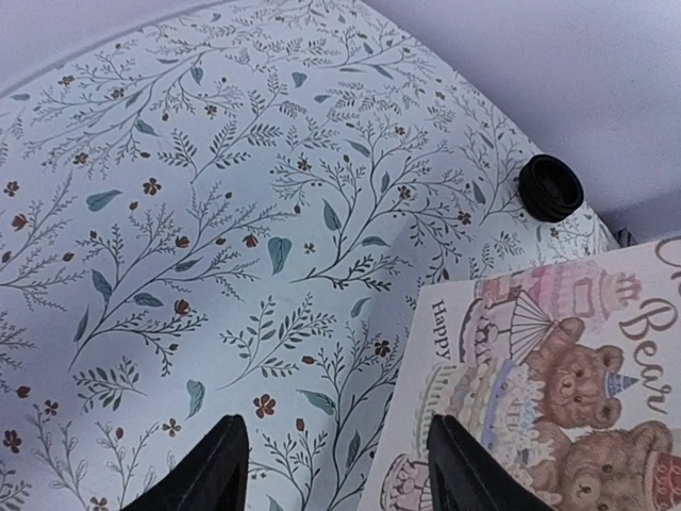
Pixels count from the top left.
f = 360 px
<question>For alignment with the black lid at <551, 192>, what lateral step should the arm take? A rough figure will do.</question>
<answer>right by 0.28 m</answer>
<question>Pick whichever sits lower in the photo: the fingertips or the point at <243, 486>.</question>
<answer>the point at <243, 486></answer>
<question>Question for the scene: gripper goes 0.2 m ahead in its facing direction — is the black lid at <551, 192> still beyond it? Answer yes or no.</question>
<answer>yes</answer>
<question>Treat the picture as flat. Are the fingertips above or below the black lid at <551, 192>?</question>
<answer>below</answer>
